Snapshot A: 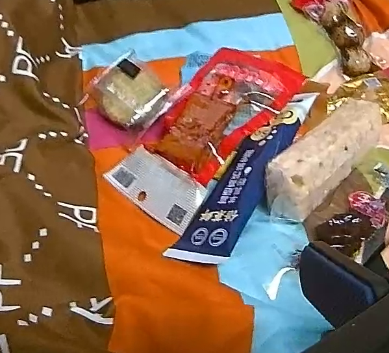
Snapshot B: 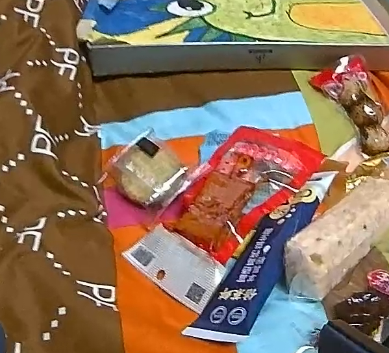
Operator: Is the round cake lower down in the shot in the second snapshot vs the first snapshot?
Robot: Yes
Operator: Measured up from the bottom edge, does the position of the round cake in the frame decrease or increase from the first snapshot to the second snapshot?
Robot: Decrease
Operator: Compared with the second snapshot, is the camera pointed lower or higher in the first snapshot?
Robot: Lower
